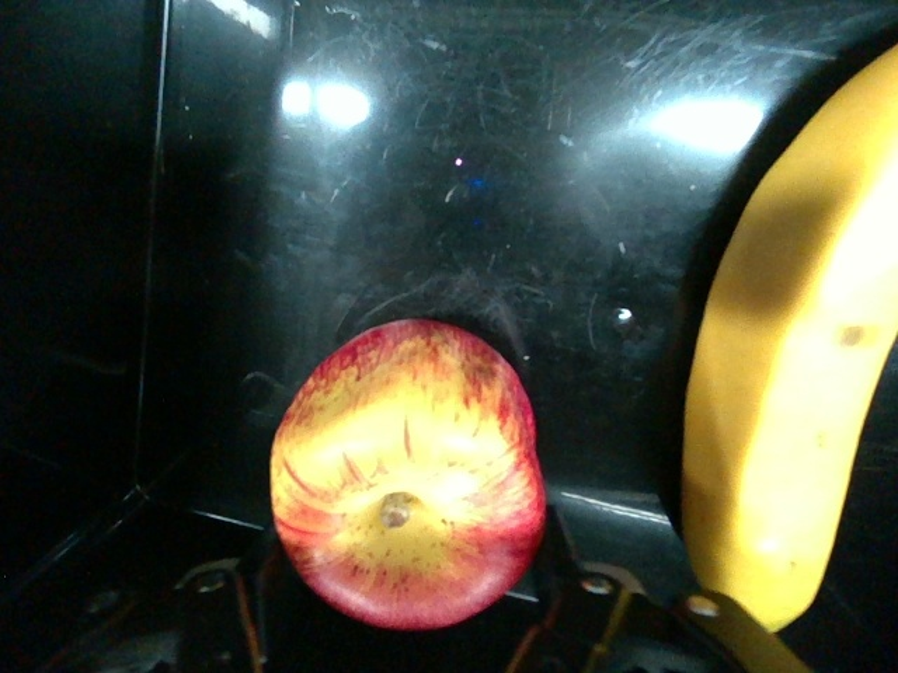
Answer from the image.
The apple @ 410,491 width (cm)? -> 6.1
